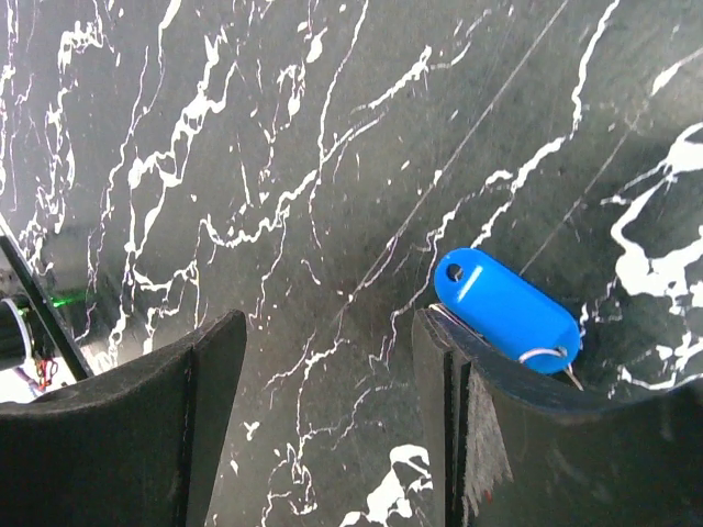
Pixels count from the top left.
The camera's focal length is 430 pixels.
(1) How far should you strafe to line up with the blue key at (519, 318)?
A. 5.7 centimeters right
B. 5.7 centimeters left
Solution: A
